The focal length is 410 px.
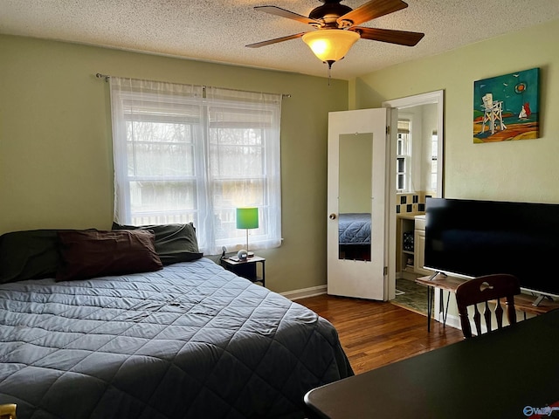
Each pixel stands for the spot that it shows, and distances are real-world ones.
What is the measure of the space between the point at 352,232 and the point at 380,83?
1.70m

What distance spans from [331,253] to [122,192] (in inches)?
93.8

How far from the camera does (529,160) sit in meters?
3.15

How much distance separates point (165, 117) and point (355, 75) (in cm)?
228

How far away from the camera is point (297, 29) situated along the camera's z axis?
3.09 m

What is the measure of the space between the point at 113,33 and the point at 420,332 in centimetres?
363

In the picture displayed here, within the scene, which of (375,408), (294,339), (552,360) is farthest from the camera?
(294,339)

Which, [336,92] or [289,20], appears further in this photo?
[336,92]

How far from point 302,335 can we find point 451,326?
2317 millimetres

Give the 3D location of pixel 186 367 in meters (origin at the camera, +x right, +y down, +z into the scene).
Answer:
(-0.40, 0.68, 1.75)

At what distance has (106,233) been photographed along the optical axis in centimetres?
329

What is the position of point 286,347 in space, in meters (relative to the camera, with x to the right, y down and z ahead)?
(0.04, 0.69, 2.02)

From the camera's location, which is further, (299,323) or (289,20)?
(289,20)

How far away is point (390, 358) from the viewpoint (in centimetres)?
313

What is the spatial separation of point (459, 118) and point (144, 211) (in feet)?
9.86

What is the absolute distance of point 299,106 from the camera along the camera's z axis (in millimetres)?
4594

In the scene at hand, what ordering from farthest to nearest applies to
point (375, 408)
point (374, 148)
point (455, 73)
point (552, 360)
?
point (374, 148) → point (455, 73) → point (552, 360) → point (375, 408)

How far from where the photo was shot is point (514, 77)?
319 cm

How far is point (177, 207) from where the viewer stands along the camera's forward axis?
3926mm

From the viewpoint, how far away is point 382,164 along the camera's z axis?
4375 mm

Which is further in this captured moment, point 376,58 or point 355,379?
point 376,58

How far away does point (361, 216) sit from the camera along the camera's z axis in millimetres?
4562

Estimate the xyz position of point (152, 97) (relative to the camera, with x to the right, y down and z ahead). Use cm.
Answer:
(-117, -103, 373)
